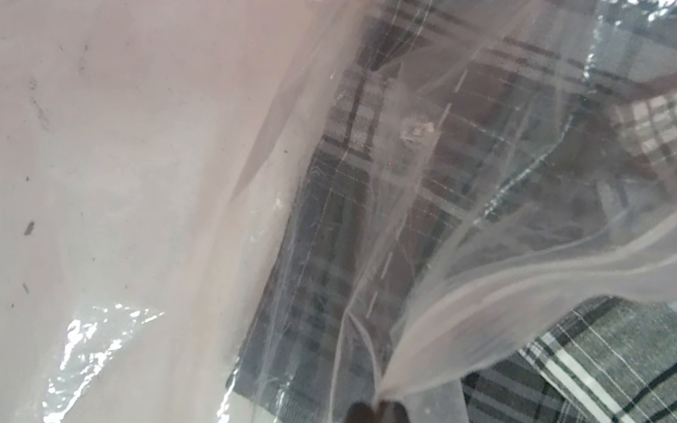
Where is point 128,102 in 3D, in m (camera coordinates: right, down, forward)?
(-0.088, -0.044, 0.220)

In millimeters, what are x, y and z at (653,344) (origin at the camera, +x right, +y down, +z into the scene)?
(95, 37, 158)

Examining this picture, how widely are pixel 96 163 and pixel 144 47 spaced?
0.164 feet

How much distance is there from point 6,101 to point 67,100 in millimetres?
28

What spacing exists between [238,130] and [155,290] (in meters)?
0.071

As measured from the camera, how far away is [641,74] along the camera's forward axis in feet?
0.480

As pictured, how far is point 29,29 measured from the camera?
0.226 metres

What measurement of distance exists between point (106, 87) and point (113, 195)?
0.140 feet

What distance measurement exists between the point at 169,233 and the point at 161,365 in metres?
0.051

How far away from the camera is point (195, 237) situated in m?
0.220

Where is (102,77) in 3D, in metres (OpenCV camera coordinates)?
(-0.099, -0.054, 0.221)

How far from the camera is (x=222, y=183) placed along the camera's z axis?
8.51 inches

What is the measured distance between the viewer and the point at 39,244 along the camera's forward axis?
23.2 cm

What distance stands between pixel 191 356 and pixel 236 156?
0.258 ft

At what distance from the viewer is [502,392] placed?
0.183 metres

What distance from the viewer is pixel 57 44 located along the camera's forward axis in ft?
0.734

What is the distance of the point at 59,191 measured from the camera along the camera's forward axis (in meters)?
0.228

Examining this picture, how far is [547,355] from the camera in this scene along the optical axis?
16.7 centimetres
